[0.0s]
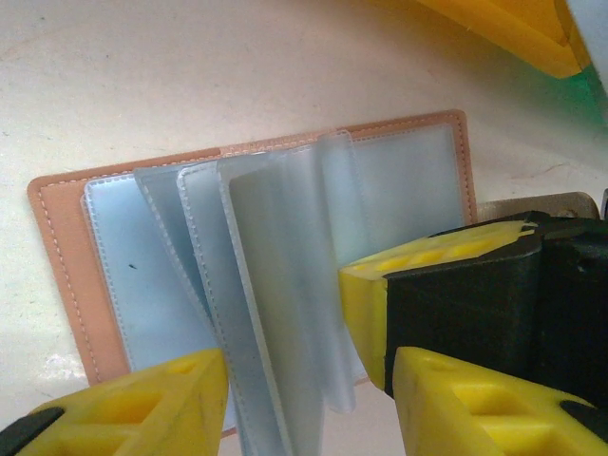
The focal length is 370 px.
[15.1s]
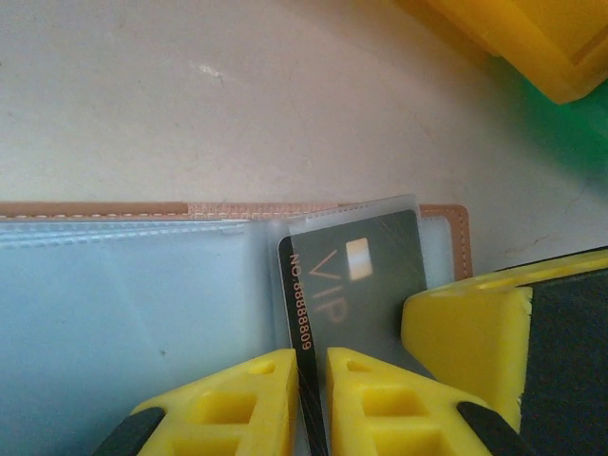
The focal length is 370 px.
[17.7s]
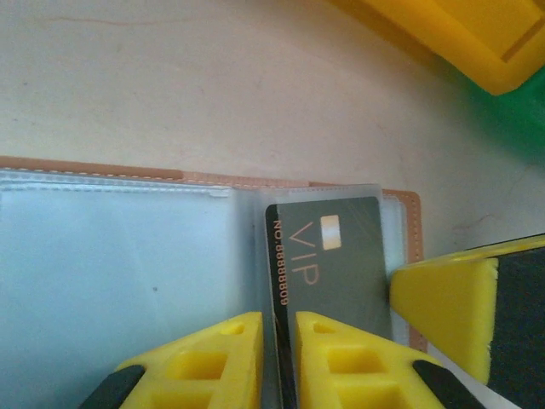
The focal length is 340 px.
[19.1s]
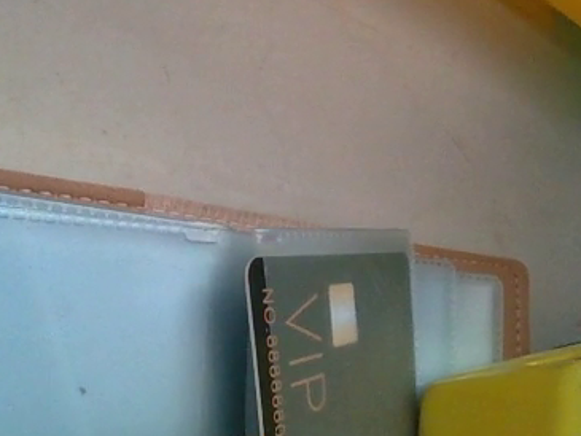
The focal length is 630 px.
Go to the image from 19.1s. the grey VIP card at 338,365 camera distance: 11 centimeters
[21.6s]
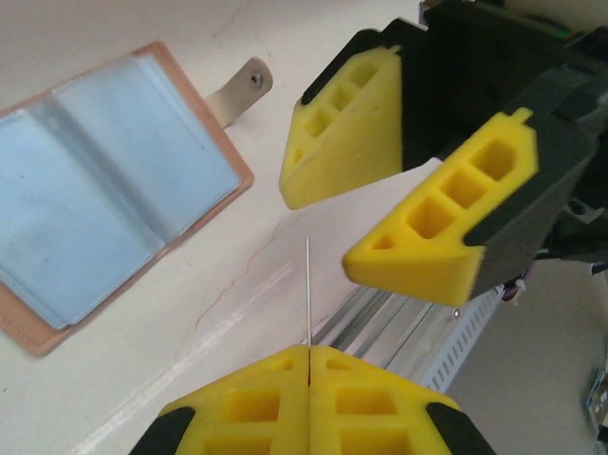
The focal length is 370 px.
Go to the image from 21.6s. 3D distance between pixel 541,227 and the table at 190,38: 23 centimeters
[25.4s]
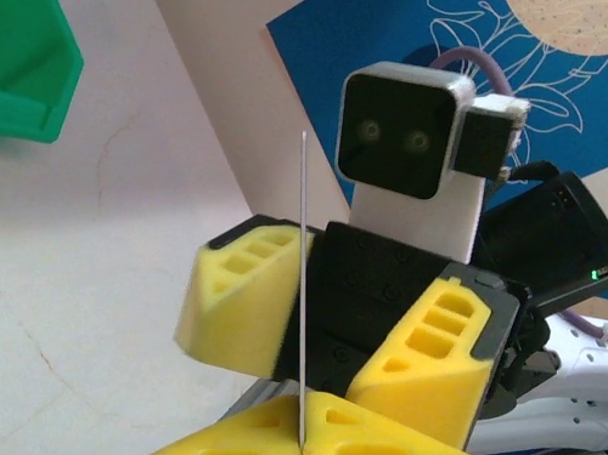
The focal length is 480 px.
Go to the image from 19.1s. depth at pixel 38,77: 10 centimeters
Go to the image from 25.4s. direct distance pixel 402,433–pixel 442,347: 5 centimeters
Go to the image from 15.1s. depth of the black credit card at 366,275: 11 centimeters
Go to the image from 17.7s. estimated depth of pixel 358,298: 12 centimeters
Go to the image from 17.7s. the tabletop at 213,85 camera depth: 10 centimeters
